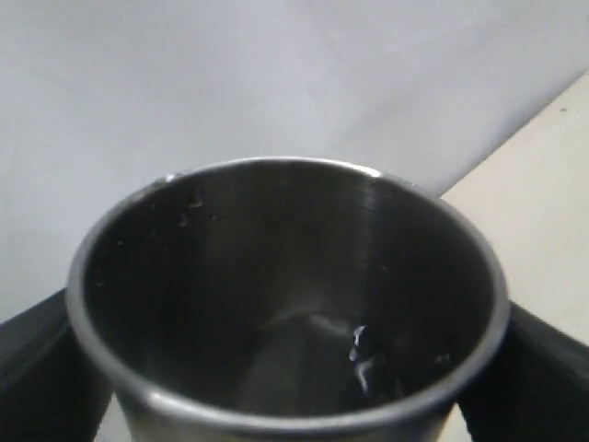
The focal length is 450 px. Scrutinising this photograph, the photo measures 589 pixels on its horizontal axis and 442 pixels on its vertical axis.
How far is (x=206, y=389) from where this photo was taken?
13.6 centimetres

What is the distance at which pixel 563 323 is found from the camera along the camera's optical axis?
32.1 cm

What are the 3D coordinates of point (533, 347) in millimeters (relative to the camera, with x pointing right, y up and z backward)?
(40, -25, -77)

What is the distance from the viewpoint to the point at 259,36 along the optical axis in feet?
1.13

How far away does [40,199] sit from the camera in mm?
292

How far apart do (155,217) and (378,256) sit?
0.06 meters

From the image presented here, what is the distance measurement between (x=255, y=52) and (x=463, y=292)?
0.29m

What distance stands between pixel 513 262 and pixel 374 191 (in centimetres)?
30.6

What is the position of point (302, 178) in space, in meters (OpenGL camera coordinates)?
(0.003, 0.006, -0.130)

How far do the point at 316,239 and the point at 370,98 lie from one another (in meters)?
0.31

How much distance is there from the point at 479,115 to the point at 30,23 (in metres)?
0.43

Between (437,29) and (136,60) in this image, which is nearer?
(136,60)

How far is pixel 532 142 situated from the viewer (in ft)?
1.65

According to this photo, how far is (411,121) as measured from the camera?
45.5cm

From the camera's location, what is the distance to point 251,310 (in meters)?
0.14

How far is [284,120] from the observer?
0.38 m

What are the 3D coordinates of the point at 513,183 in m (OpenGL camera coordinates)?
(0.221, 0.017, -0.457)

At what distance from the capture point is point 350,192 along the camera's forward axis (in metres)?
0.13

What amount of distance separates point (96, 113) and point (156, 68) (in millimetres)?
50

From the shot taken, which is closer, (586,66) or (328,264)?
(328,264)

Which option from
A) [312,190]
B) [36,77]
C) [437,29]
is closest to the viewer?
[312,190]

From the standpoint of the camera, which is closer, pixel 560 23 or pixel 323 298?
pixel 323 298

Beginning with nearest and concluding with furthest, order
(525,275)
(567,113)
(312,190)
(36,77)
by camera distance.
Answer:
1. (312,190)
2. (36,77)
3. (525,275)
4. (567,113)
